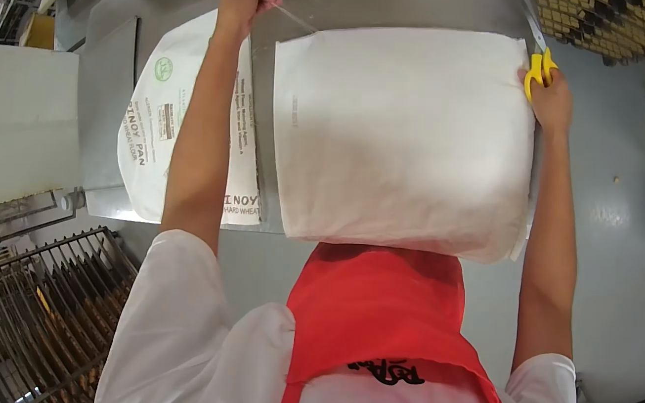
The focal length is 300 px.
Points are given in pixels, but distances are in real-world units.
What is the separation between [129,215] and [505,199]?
2.990ft

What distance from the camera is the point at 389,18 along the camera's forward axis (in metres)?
0.441

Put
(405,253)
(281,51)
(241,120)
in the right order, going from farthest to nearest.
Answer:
(405,253)
(241,120)
(281,51)

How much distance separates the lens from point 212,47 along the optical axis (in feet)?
1.141

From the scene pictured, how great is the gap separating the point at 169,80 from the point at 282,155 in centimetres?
35.7

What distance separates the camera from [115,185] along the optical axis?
28.02 inches

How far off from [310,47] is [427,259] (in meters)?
0.516

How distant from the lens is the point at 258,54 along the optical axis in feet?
1.722

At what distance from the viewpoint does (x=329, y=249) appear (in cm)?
67.8

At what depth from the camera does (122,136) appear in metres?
0.646

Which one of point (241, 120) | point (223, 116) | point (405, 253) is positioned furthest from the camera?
point (405, 253)

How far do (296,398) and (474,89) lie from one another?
46.8 centimetres

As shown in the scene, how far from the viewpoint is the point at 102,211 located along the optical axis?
77.1 centimetres

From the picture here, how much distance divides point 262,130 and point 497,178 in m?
0.427

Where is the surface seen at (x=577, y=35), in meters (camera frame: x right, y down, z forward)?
(1.116, -0.748, 0.832)

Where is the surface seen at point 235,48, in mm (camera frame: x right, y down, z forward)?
(-124, -210, 369)

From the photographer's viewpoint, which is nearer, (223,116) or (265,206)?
(223,116)

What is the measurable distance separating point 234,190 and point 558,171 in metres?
0.567

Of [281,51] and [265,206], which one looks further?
[265,206]

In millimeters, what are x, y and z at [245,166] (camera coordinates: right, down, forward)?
(-149, -67, 574)

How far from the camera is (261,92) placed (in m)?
0.540

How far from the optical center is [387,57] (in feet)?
1.376
